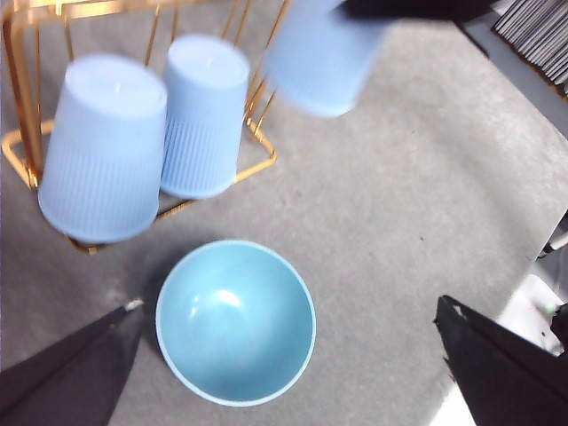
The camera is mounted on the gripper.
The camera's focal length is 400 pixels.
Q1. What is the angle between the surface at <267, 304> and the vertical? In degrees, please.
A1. 44°

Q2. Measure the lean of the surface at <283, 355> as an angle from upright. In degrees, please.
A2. 28°

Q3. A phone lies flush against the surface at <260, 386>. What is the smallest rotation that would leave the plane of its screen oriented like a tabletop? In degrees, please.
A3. 63°

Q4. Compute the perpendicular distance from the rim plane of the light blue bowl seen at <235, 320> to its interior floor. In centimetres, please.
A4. 4.8 centimetres

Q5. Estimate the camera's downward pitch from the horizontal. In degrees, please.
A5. 52°

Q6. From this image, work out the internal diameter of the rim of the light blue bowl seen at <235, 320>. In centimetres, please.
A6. 11.3 centimetres

